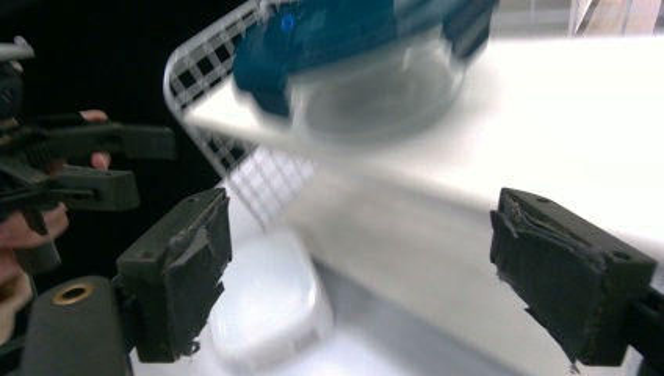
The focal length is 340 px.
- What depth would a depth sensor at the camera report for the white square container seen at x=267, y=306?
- It's about 32.2 cm away.
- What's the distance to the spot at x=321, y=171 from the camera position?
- Its depth is about 51.1 cm.
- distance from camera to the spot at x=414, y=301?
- Its depth is about 32.6 cm.
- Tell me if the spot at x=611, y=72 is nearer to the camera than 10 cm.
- No
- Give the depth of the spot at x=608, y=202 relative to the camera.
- Roughly 13.5 cm.
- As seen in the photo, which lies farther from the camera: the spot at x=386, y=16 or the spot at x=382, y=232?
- The spot at x=382, y=232.
